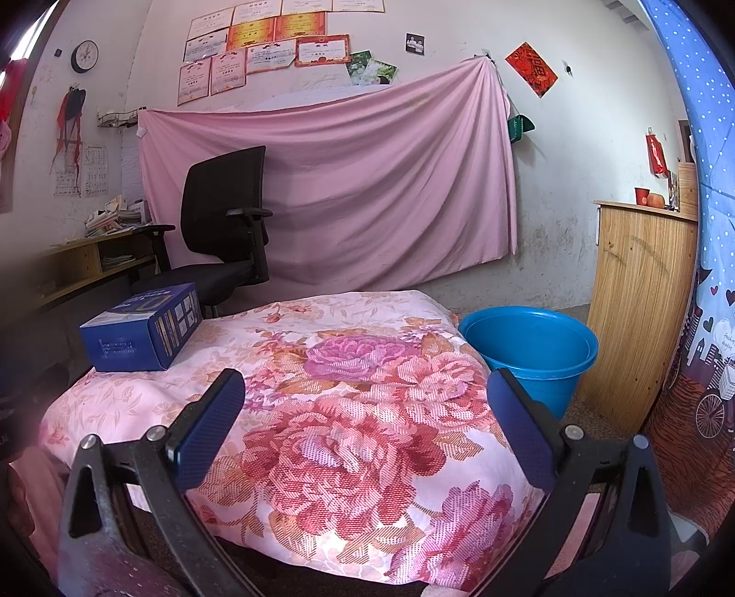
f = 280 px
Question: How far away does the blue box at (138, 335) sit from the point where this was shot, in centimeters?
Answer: 26.5 cm

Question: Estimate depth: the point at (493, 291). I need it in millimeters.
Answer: 1460 mm

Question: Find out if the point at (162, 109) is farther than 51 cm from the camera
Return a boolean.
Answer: True

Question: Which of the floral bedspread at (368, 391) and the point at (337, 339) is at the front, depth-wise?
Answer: The floral bedspread at (368, 391)

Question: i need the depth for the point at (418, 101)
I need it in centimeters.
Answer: 109.8 cm

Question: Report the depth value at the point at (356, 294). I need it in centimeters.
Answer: 57.4 cm

